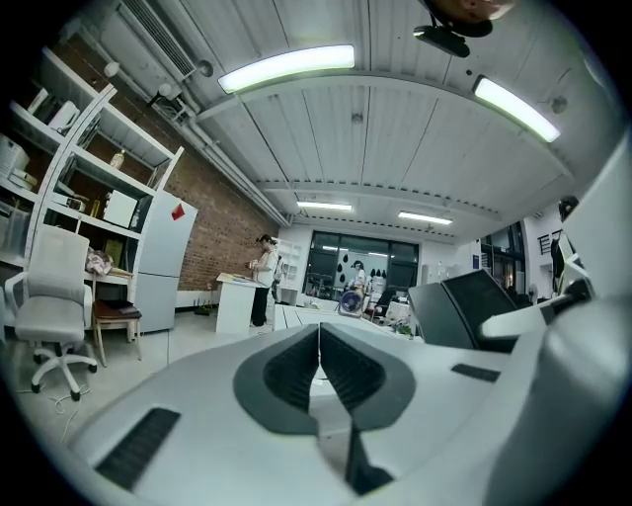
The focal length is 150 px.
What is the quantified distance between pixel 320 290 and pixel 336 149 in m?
3.725

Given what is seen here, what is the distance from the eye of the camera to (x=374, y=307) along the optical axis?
3184mm

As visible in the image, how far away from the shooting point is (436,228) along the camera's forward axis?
12.180 feet

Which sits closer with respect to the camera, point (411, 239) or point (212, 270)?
point (212, 270)

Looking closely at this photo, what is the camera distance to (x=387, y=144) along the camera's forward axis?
1723 mm

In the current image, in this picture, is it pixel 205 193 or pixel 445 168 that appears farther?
pixel 205 193

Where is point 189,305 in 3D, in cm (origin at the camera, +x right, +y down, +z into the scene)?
(-220.7, 91.6, 202.5)

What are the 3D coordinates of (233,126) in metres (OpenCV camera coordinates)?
(-1.280, -1.938, 1.699)

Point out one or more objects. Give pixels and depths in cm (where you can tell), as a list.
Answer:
- person (264,277): 237.5 cm
- monitor (474,307)

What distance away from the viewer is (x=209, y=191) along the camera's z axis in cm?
220.9

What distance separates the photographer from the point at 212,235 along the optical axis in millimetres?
2467

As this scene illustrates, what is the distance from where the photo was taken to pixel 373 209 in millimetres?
3584

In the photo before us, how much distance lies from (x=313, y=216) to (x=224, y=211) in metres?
2.747

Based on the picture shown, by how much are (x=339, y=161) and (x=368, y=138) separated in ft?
2.204

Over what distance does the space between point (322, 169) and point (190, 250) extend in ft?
8.949

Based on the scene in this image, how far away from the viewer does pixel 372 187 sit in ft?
8.789

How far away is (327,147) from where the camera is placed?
2035 millimetres

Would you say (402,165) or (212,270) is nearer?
(402,165)
